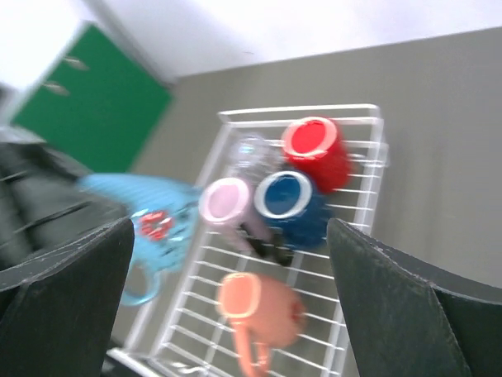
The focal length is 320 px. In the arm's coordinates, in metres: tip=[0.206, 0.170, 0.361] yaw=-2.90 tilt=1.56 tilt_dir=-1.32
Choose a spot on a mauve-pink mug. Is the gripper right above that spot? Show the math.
Mauve-pink mug: at (227, 211)
Going straight down, the gripper lands at: (367, 361)
Offset right in the image: about -0.123 m
Offset up in the image: about 0.175 m
Image right, in the arm's axes = (cos(yaw), sin(yaw)) = (cos(-2.90), sin(-2.90)) = (-0.971, -0.239)
Image up, in the arm's axes = (-sin(yaw), cos(yaw)) = (0.239, -0.971)
Move = offset right * image right + offset up * image up = -0.123 * (-0.971, -0.239) + 0.175 * (0.239, -0.971) = (0.161, -0.141) m
Goal = tip + move = (0.206, 0.170) + (0.161, -0.141) = (0.367, 0.029) m
Distance to move = sqrt(0.161^2 + (-0.141)^2) = 0.214 m
Lined up (within 0.02 m)? 0.214 >= 0.02, so no
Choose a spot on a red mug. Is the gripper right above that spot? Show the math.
Red mug: at (314, 147)
Going straight down, the gripper lands at: (367, 361)
Offset right in the image: about 0.013 m, after correcting for the viewing angle (in raw pixels, the point is left of the landing spot)
Offset up in the image: about 0.235 m
Image right, in the arm's axes = (cos(yaw), sin(yaw)) = (cos(-2.90), sin(-2.90)) = (-0.971, -0.239)
Image up, in the arm's axes = (-sin(yaw), cos(yaw)) = (0.239, -0.971)
Move = offset right * image right + offset up * image up = 0.013 * (-0.971, -0.239) + 0.235 * (0.239, -0.971) = (0.044, -0.231) m
Goal = tip + move = (0.206, 0.170) + (0.044, -0.231) = (0.250, -0.061) m
Distance to move = sqrt(0.044^2 + (-0.231)^2) = 0.235 m
Lined up (within 0.02 m)? 0.235 >= 0.02, so no
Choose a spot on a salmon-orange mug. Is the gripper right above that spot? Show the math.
Salmon-orange mug: at (264, 310)
Going straight down, the gripper lands at: (367, 361)
Offset right in the image: about -0.075 m
Offset up in the image: about 0.034 m
Image right, in the arm's axes = (cos(yaw), sin(yaw)) = (cos(-2.90), sin(-2.90)) = (-0.971, -0.239)
Image up, in the arm's axes = (-sin(yaw), cos(yaw)) = (0.239, -0.971)
Move = offset right * image right + offset up * image up = -0.075 * (-0.971, -0.239) + 0.034 * (0.239, -0.971) = (0.081, -0.015) m
Goal = tip + move = (0.206, 0.170) + (0.081, -0.015) = (0.287, 0.155) m
Distance to move = sqrt(0.081^2 + (-0.015)^2) = 0.082 m
Lined up (within 0.02 m)? 0.082 >= 0.02, so no
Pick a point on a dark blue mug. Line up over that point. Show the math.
Dark blue mug: at (290, 202)
Going straight down, the gripper lands at: (367, 361)
Offset right in the image: about -0.032 m
Offset up in the image: about 0.161 m
Image right, in the arm's axes = (cos(yaw), sin(yaw)) = (cos(-2.90), sin(-2.90)) = (-0.971, -0.239)
Image up, in the arm's axes = (-sin(yaw), cos(yaw)) = (0.239, -0.971)
Move = offset right * image right + offset up * image up = -0.032 * (-0.971, -0.239) + 0.161 * (0.239, -0.971) = (0.070, -0.149) m
Goal = tip + move = (0.206, 0.170) + (0.070, -0.149) = (0.276, 0.021) m
Distance to move = sqrt(0.070^2 + (-0.149)^2) = 0.165 m
Lined up already (within 0.02 m)? 0.165 >= 0.02, so no
